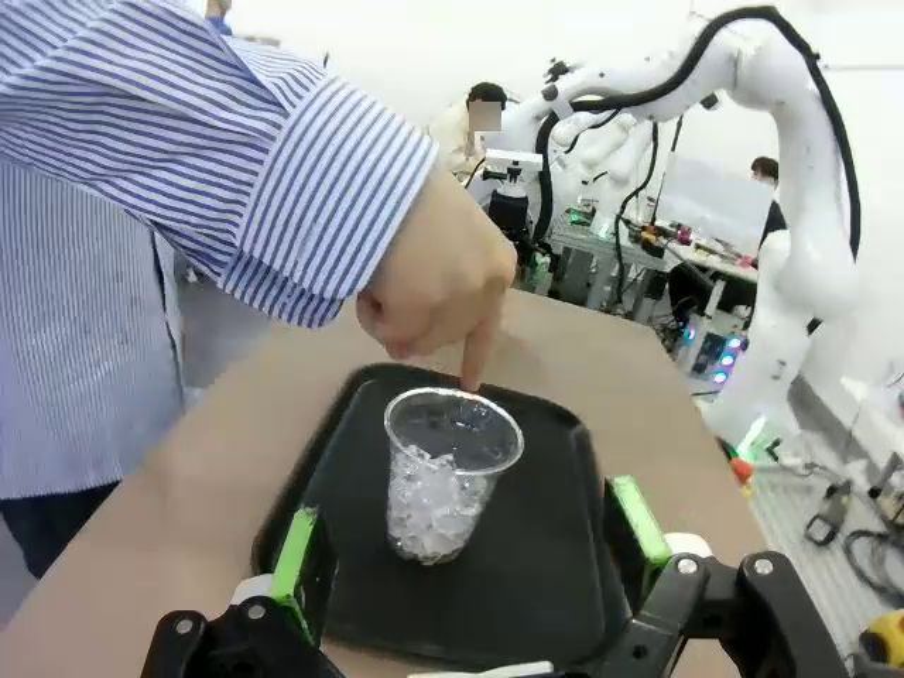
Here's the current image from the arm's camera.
Prompt: depth of the cup seen at (447, 479)
Answer in mm.
Response: It's roughly 308 millimeters from the lens.

Prompt: Give me the longest visible dimension of the cup seen at (447, 479). Answer in mm.
Response: Best guess, 124 millimeters.

